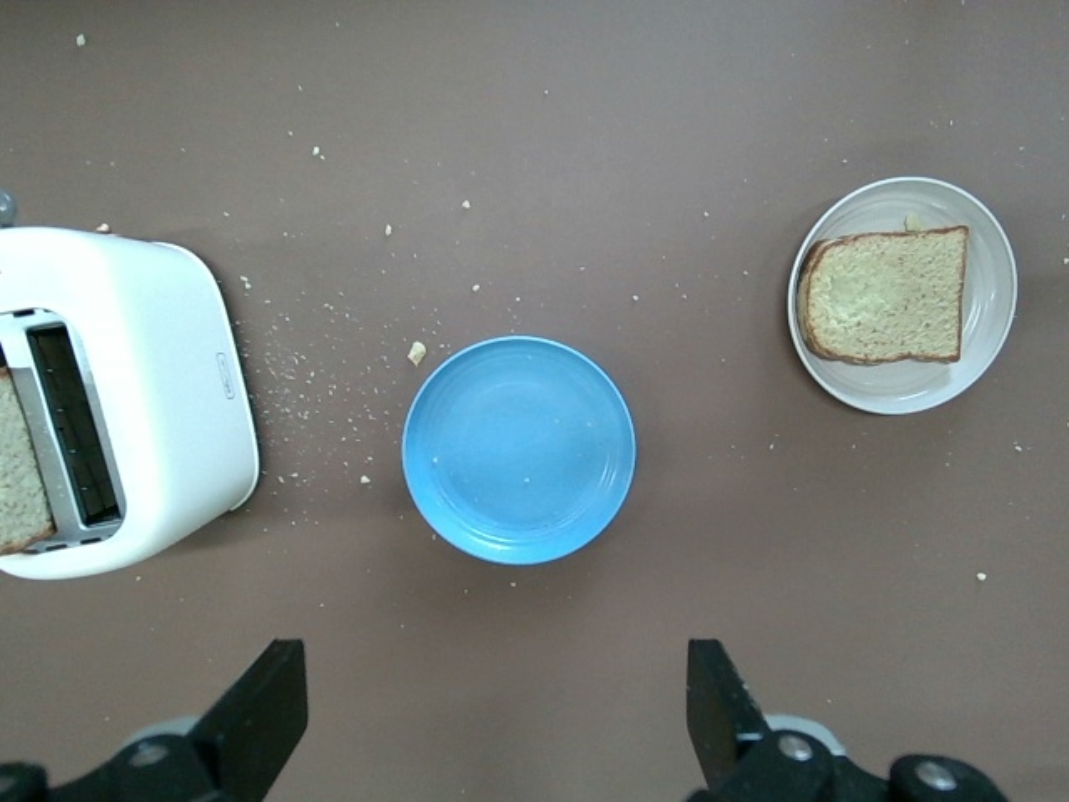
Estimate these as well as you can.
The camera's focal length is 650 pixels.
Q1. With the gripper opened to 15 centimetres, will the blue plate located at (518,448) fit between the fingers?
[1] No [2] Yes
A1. [1]

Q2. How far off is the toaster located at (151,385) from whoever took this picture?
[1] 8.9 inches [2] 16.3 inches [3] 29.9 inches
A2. [2]

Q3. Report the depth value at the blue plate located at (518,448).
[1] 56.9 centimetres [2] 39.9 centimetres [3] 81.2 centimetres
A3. [1]

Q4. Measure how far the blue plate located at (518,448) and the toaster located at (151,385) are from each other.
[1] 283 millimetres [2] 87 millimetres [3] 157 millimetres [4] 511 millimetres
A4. [1]

